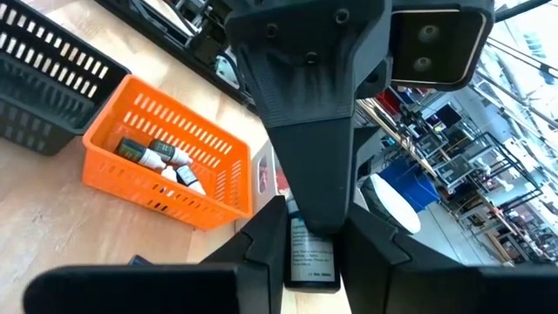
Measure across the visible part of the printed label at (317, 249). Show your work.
Physical size ≈ 1.3 cm
Endpoints: (291, 250), (332, 249)
Apparent size = √((332 − 291)² + (250 − 249)²) = 41 px
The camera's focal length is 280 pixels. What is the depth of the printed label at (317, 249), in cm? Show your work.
Depth = focal length × physical size ÷ apparent size = 280 × 1.3 ÷ 41 = 8.9 cm
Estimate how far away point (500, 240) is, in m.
4.398
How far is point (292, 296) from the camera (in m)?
0.318
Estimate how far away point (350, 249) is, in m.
0.081
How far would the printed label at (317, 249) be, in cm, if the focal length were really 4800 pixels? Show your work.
Depth = focal length × physical size ÷ apparent size = 4800 × 1.3 ÷ 41 = 152.2 cm
